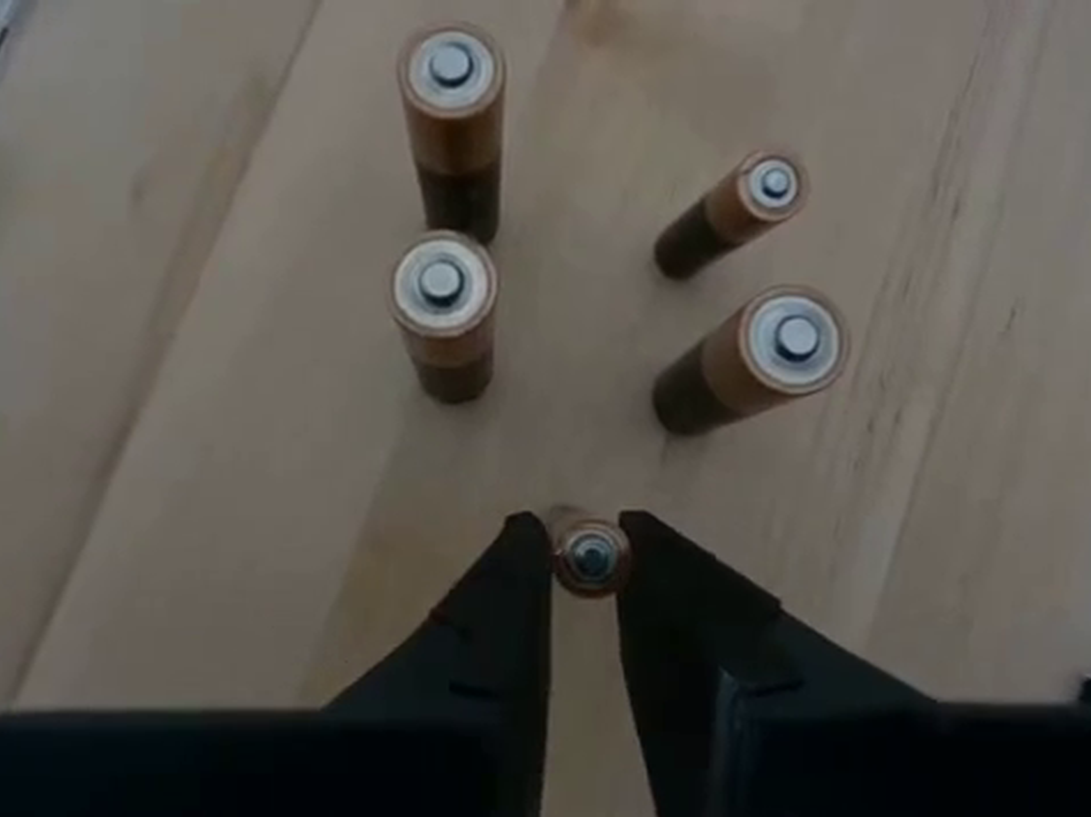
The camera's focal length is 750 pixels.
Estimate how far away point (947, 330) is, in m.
0.142
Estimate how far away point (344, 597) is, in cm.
13.4
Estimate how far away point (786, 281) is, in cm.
14.2
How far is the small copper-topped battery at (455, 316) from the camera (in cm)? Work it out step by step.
Physical span ≈ 1.2 cm
Opposite edges: (394, 316), (493, 316)
Span in pixels = 493 − 394 = 99 px
Distance from the camera = focal length × physical span / span in pixels = 750 × 1.2 / 99 = 9.1 cm
